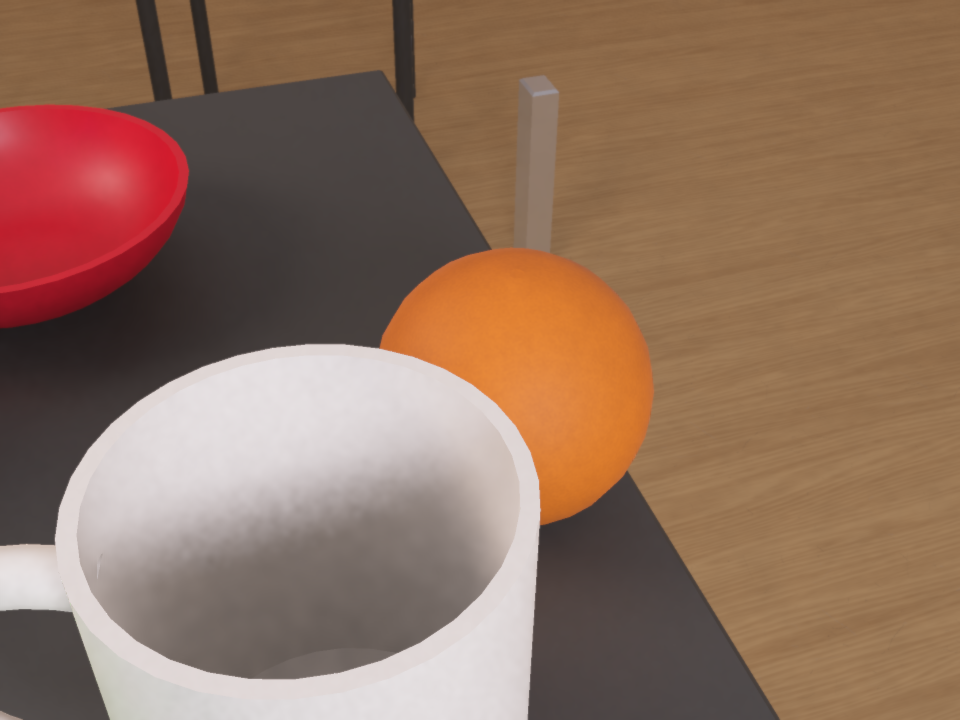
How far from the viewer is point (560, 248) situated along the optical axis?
6.039 ft

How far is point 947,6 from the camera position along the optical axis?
2599mm

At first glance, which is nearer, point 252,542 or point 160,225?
point 252,542

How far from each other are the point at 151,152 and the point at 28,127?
4.7 cm

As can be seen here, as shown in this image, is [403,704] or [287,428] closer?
[403,704]

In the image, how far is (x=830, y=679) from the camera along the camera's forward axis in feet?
4.007

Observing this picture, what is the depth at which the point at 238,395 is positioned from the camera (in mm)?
200

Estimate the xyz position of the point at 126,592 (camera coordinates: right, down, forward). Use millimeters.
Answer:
(-60, 39, 194)

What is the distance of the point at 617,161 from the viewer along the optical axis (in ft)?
6.738

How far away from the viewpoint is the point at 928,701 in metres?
1.202

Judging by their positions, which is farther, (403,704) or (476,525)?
(476,525)

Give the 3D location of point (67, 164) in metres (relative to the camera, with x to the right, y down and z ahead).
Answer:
(-0.141, -0.067, 0.391)

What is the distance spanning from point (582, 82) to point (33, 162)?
199.5 centimetres

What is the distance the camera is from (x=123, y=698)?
0.525 ft

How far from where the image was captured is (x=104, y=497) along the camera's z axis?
181mm

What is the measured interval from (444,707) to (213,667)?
9.0 centimetres

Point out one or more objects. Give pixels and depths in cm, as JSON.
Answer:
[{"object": "ball", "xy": [540, 362], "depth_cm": 24.3}]

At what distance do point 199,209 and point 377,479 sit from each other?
0.209m
